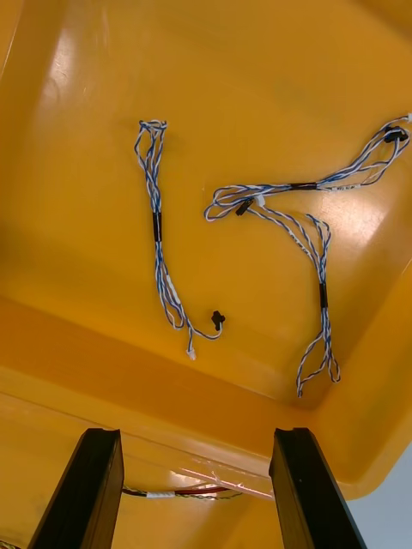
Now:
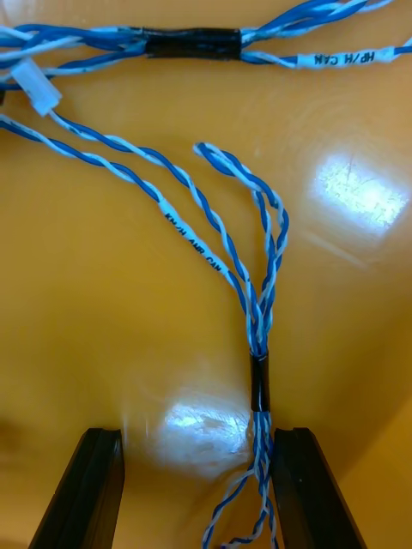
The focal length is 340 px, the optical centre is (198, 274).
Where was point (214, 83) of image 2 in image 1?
[307, 195]
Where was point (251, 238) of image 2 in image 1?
[318, 242]
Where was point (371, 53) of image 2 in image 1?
[354, 185]
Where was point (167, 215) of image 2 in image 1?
[292, 235]
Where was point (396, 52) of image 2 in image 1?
[361, 184]
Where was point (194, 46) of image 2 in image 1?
[304, 187]
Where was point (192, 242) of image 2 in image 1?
[298, 243]
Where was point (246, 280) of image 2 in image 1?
[317, 255]
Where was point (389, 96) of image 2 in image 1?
[360, 195]
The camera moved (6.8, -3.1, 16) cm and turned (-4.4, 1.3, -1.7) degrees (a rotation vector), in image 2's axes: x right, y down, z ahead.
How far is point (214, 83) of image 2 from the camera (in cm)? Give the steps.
Same point in image 1: (307, 195)
Lens distortion: small
Without the rotation = (307, 195) rotated by (4.4, -1.3, 1.7) degrees = (303, 171)
Disparity in x = 303 − 214 = 89 px
Pixels from centre = 303 − 198 = 105 px
Depth = (focal length × move right − pixels from centre × move ahead) ÷ disparity = (340 × 6.8 − 105 × 16) ÷ 89 = (2312 − 1680) ÷ 89 = 632 ÷ 89 = 7.1 cm
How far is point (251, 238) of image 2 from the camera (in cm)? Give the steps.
Same point in image 1: (318, 242)
Lens distortion: small
Without the rotation = (318, 242) rotated by (4.4, -1.3, 1.7) degrees = (312, 219)
Disparity in x = 312 − 251 = 61 px
Pixels from centre = 312 − 198 = 114 px
Depth = (focal length × move right − pixels from centre × move ahead) ÷ disparity = (340 × 6.8 − 114 × 16) ÷ 61 = (2312 − 1824) ÷ 61 = 488 ÷ 61 = 8.0 cm
